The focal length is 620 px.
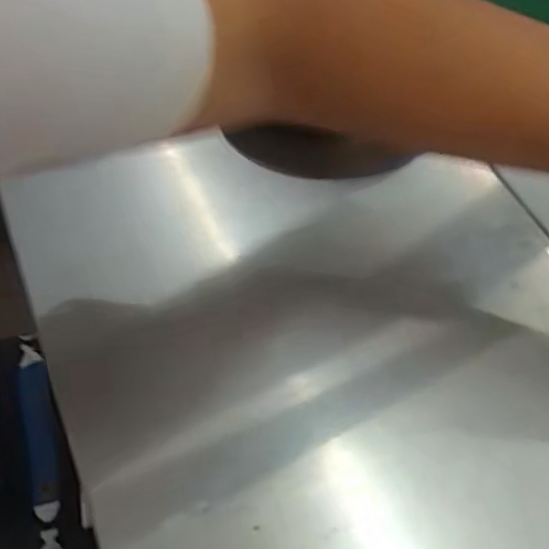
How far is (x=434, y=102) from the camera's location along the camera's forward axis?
265mm

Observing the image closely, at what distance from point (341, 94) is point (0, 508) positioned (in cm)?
37.1

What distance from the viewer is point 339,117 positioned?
0.966 feet

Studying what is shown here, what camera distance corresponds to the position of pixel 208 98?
0.951 feet

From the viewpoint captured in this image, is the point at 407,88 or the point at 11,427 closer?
the point at 407,88

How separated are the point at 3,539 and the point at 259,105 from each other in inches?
13.77

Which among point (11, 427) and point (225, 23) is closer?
point (225, 23)

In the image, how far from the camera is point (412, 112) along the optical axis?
276 millimetres

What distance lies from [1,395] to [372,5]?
393 millimetres

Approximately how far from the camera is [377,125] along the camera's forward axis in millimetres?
295

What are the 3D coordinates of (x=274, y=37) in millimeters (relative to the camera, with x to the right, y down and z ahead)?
(2, -106, 276)

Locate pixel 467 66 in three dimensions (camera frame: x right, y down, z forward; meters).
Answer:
(0.082, -0.087, 0.249)

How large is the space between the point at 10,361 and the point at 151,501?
17.4 centimetres

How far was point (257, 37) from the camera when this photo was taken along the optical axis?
27.7 centimetres

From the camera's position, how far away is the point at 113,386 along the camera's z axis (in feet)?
1.845

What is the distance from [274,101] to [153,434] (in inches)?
14.55

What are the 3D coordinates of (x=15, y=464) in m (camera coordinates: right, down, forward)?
(-0.181, 0.136, 0.472)

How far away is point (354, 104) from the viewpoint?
284 millimetres

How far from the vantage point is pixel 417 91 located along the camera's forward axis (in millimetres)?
264

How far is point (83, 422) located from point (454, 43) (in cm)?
46.2
